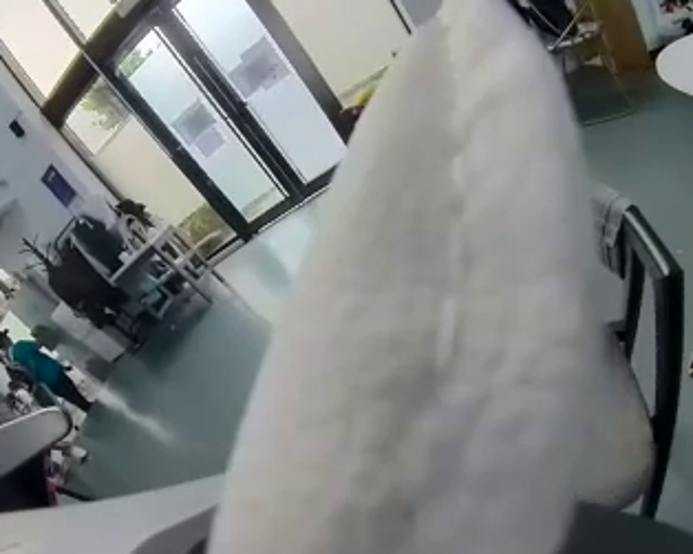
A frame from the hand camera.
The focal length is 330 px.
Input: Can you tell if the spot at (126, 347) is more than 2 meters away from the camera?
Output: Yes.
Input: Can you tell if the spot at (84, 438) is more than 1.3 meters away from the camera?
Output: Yes.
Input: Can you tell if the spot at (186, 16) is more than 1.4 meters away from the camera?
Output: Yes.
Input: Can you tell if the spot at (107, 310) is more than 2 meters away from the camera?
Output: Yes.
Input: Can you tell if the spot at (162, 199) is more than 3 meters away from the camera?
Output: Yes.
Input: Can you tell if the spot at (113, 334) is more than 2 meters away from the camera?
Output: Yes.
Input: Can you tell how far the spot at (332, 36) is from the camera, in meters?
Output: 2.65 meters.
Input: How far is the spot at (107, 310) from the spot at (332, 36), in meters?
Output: 3.66 meters.
